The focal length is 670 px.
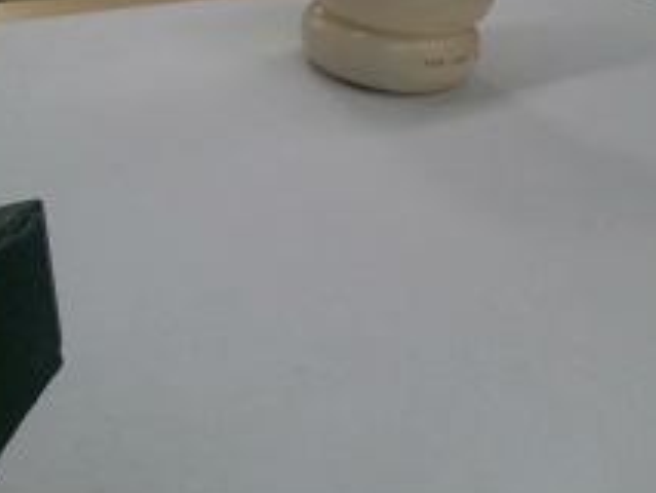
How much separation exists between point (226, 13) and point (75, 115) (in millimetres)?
180

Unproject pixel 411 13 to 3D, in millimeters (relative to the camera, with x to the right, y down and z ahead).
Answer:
(42, -117, 332)

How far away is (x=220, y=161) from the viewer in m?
0.28

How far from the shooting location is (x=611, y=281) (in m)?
0.25

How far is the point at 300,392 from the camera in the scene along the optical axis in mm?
186

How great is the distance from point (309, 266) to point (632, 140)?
215mm

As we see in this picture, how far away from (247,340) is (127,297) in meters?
0.04

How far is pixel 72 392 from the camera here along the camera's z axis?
177 mm

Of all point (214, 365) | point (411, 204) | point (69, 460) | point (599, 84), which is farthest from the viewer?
point (599, 84)

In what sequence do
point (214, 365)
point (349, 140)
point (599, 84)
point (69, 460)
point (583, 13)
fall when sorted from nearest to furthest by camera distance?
1. point (69, 460)
2. point (214, 365)
3. point (349, 140)
4. point (599, 84)
5. point (583, 13)

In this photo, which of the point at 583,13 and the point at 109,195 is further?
the point at 583,13

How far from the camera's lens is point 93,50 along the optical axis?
0.37 metres

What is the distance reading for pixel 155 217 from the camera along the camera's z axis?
0.24 m

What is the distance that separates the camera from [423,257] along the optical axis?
9.65 inches

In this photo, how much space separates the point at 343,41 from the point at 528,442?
9.37 inches

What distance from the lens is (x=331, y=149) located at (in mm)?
305

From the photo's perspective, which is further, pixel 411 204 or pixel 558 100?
pixel 558 100

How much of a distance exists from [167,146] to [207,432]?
15.3 centimetres

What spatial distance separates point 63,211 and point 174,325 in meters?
0.07

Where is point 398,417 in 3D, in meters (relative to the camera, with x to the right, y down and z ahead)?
(0.019, 0.046, 0.183)

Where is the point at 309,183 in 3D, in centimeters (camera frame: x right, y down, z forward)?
(-0.8, -2.6, 27.7)

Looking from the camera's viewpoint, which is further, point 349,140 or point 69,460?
point 349,140

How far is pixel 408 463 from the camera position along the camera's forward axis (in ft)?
0.56
